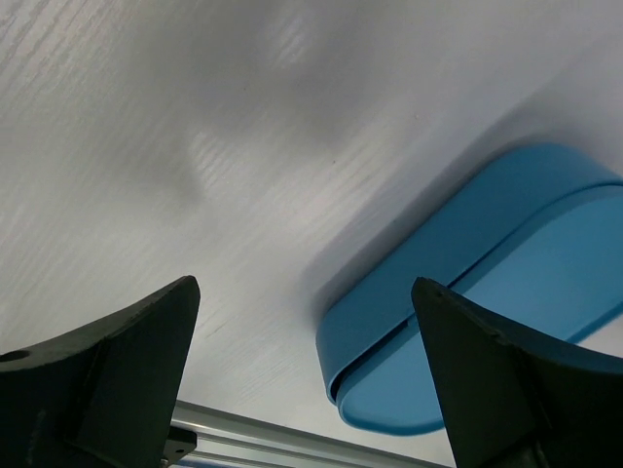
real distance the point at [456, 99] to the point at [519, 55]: 3cm
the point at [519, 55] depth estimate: 15cm
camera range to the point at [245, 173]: 16cm
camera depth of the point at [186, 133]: 15cm
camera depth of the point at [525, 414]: 7cm
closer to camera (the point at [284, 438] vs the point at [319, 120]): the point at [319, 120]
